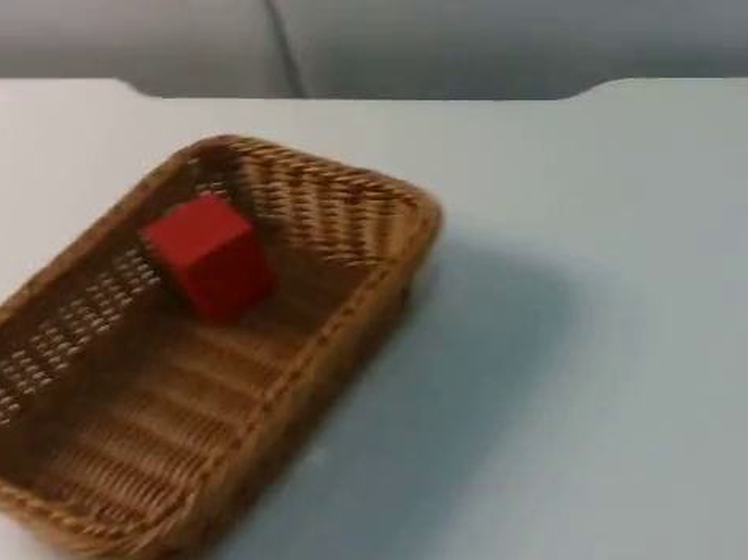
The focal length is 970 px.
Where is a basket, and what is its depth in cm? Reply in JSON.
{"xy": [333, 342], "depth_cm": 52.9}
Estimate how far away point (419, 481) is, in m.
0.53
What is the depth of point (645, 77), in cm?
80.2
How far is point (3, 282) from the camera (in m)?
0.67
